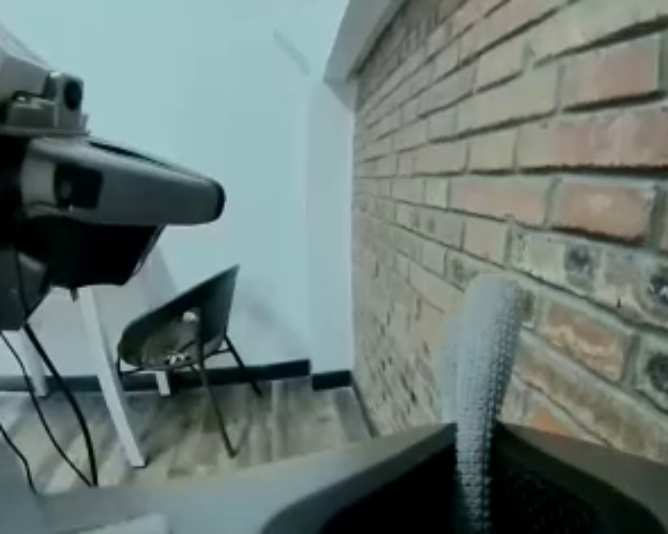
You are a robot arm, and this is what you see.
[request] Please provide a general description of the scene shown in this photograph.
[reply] The photograph shows the corner of a room where a pale wall meets a brick wall, with a wood-look floor below. A dark chair with thin legs stands near the corner, and grey and black robotic equipment extends in from the left. A textured, light-coloured object rises from a dark opening in the foreground.
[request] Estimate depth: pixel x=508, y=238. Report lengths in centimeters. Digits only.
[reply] 36.0
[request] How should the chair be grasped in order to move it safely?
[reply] Firmly, by the backrest or frame.
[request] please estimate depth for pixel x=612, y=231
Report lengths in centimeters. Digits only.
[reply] 20.7
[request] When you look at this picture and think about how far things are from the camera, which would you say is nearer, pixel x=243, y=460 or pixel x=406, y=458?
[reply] pixel x=406, y=458
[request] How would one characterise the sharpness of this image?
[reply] The image is somewhat soft, with fine details appearing blurred.
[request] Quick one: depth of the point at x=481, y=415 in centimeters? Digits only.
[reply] 8.7
